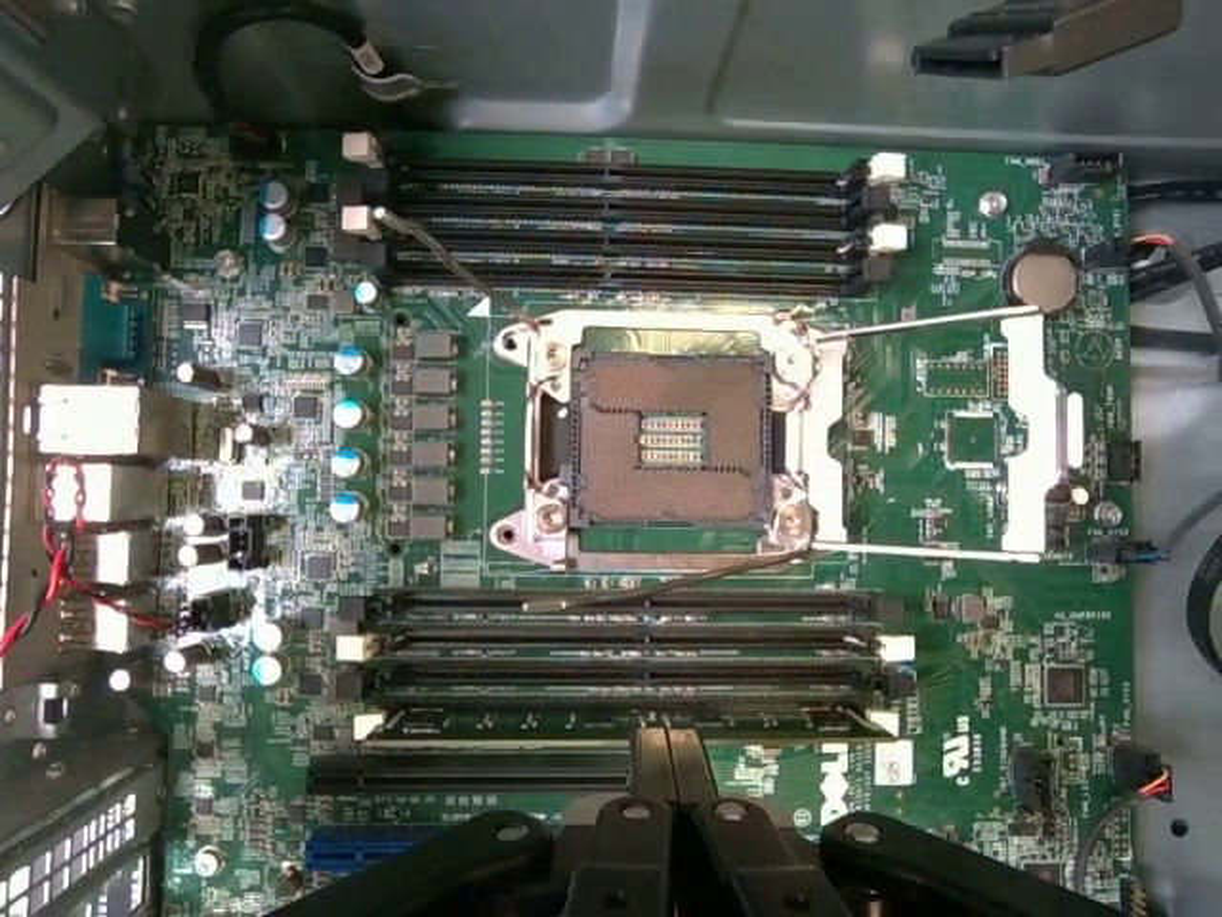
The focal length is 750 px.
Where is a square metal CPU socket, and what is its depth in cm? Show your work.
Pixel: (673, 430)
Opposite edges: (572, 438), (769, 441)
Size in the image = √((769 − 572)² + (441 − 438)²) = 197 px
Actual size ≈ 5.8 cm
Depth = focal length × actual size ÷ size in the image = 750 × 5.8 ÷ 197 = 22.1 cm
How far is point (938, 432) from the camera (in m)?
0.228
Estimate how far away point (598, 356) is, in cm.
22.2
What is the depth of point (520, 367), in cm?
22.2
